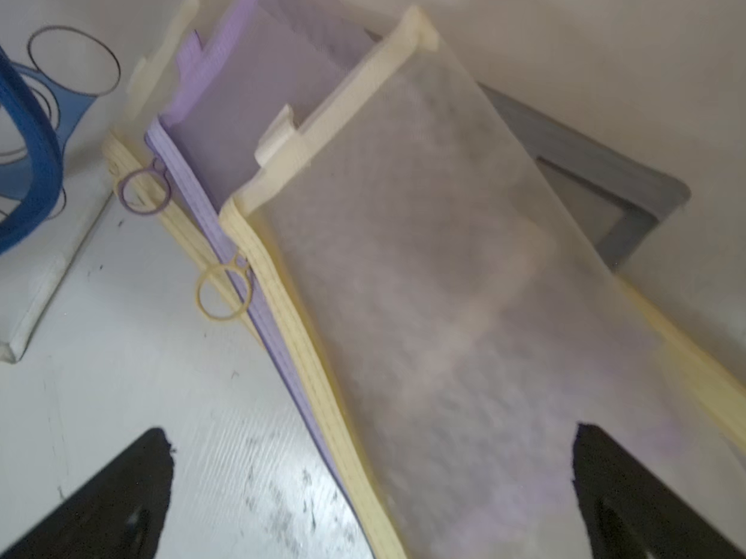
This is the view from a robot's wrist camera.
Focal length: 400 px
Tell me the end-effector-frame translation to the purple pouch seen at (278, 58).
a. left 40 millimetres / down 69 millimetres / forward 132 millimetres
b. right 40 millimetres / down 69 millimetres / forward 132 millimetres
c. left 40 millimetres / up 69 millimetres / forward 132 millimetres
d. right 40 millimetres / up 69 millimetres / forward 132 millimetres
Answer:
c
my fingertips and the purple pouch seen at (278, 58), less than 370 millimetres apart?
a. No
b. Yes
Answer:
b
